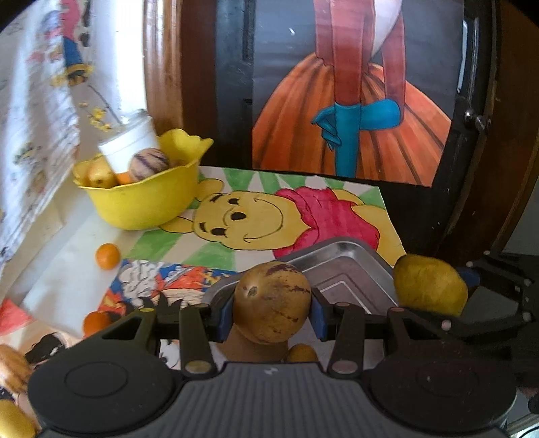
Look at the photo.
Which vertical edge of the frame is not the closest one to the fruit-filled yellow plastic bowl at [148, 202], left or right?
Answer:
right
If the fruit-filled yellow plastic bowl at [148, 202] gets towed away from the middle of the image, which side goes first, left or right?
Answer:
left
